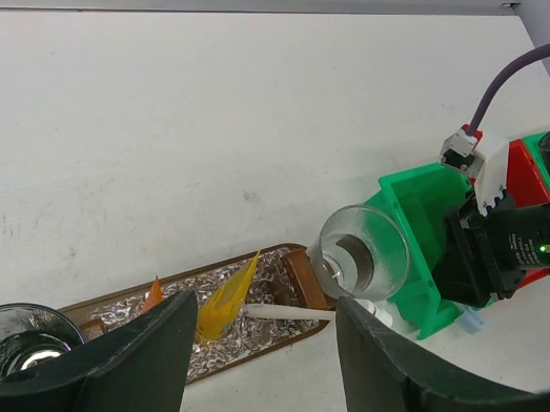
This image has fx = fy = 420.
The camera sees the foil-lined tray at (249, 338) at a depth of 33.1 centimeters.
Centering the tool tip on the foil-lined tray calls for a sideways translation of 1.9 centimeters left.
